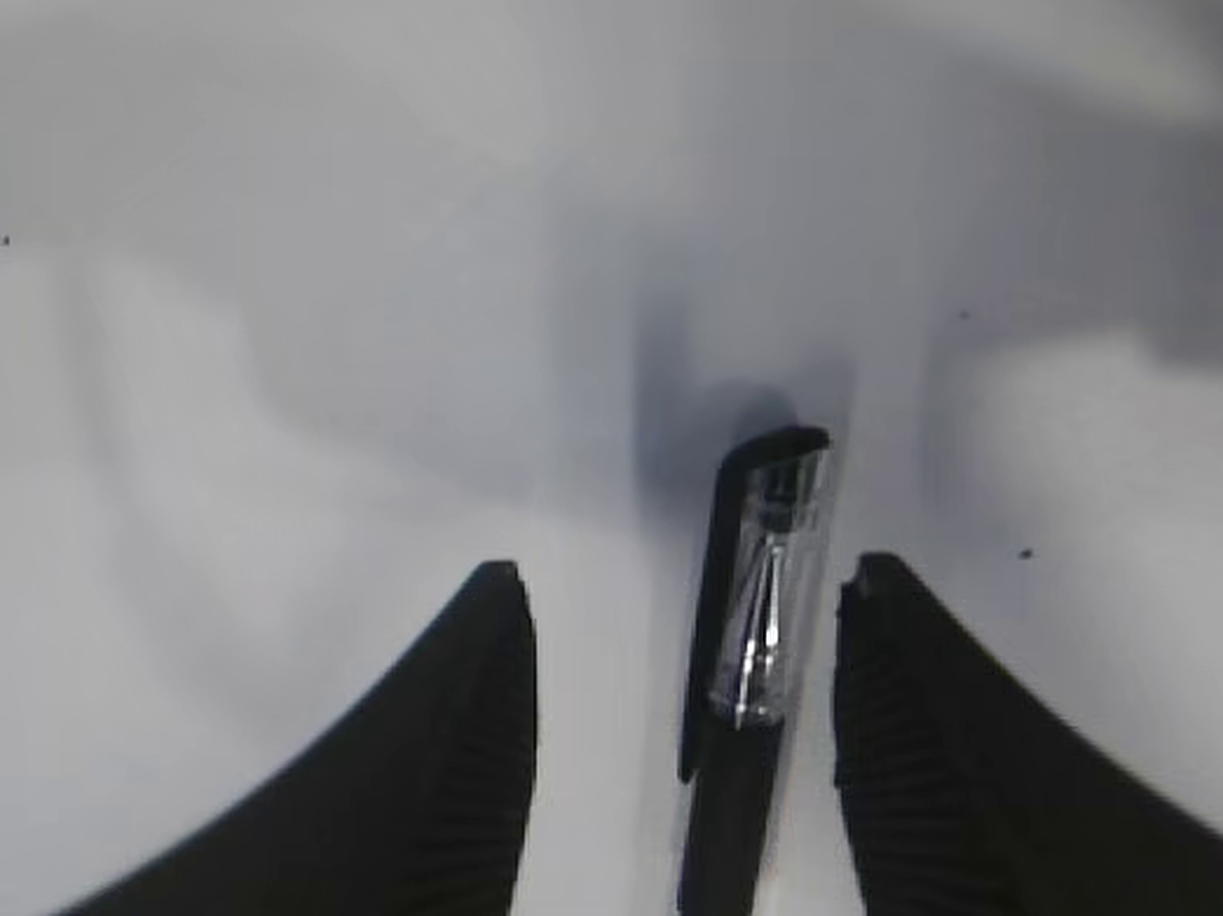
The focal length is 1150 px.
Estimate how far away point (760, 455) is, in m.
0.138
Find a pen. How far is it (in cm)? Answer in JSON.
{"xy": [760, 605], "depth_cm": 14.2}
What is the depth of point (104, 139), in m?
0.149
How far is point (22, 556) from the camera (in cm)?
16.9
